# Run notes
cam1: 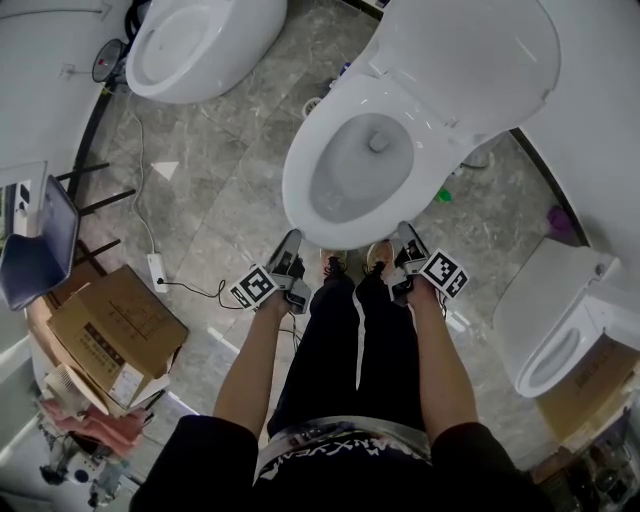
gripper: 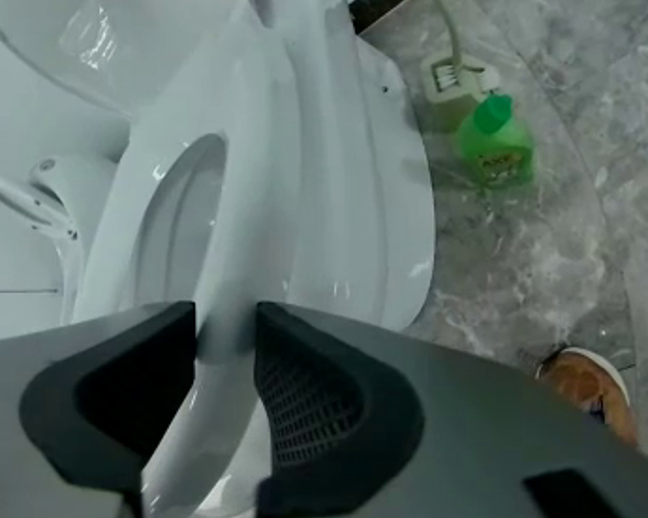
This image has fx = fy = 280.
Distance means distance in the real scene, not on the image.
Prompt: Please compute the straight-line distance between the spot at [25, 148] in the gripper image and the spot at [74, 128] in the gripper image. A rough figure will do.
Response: 36 cm

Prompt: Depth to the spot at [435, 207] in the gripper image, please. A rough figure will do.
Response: 52 cm

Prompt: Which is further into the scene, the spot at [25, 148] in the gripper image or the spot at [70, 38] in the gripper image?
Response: The spot at [25, 148] in the gripper image

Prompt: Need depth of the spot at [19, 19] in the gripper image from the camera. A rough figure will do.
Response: 14 cm

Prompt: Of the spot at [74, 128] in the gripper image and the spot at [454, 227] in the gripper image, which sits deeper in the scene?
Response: The spot at [74, 128] in the gripper image

